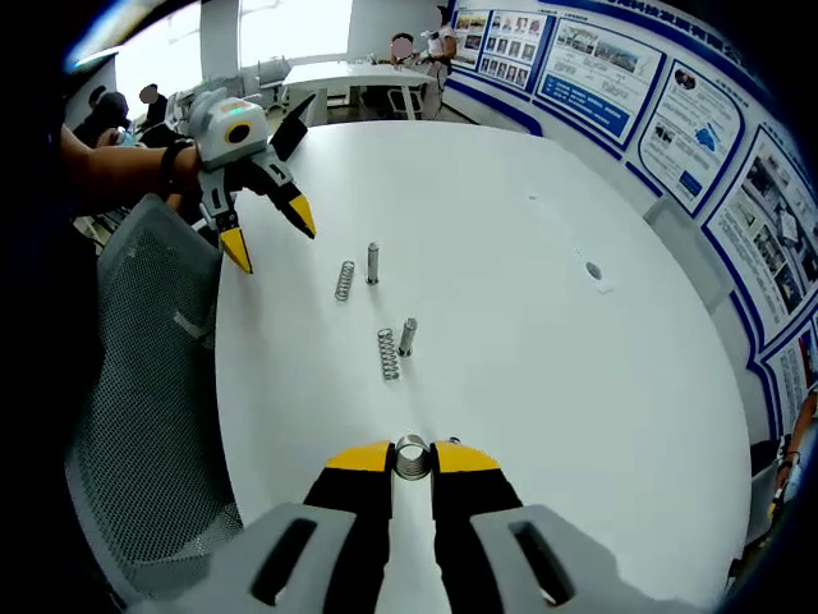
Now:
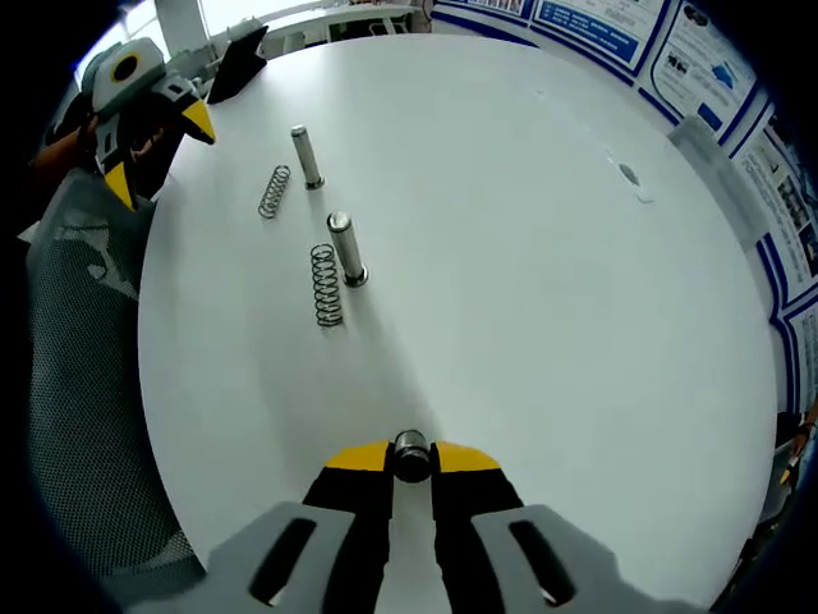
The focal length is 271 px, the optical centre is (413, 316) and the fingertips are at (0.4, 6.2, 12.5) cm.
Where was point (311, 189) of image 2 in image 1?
[370, 284]
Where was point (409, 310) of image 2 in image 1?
[437, 373]
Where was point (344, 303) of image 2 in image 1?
[399, 366]
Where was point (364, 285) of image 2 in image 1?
[410, 356]
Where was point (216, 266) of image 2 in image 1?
[299, 329]
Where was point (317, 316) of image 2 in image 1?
[382, 374]
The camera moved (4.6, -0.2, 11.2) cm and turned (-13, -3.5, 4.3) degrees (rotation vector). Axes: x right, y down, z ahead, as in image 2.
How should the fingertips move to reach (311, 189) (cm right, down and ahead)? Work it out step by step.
Same point in image 1: (370, 284)
Lens distortion: too large to triangulate
Depth ≈ 19.3 cm
Right of the camera ≈ -8.4 cm
Down from the camera ≈ -10.4 cm
From the fingertips = (right, down, depth) - fingertips = (-8.4, -10.4, 19.3) - (0.4, 6.2, 12.5) = (-8.8, -16.6, 6.8) cm
Is that point where the fingertips would close? no
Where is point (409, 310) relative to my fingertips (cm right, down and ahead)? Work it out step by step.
Same point in image 1: (437, 373)
Lens distortion: small
Corrected for the turn = (437, 373) rotated by (13, 3.5, -4.3) degrees = (455, 308)
Disparity in x = 455 - 409 = 46 px
Pixels from centre = 455 - 413 = 42 px
Depth = (focal length * move right - pixels from centre * move ahead) / disparity = (271 * 4.6 - 42 * 11.2) / 46 = (1246.6 - 470.4) / 46 = 776.2 / 46 = 16.9 cm
Right of the camera = (x - centre x) * depth / focal length = (409 - 413) * 16.9 / 271 = -0.2 cm
Down from the camera = (y - centre y) * depth / focal length = (310 - 316) * 16.9 / 271 = -0.4 cm
From the fingertips = (right, down, depth) - fingertips = (-0.2, -0.4, 16.9) - (0.4, 6.2, 12.5) = (-0.6, -6.6, 4.4) cm
Is that point where the fingertips would close? no
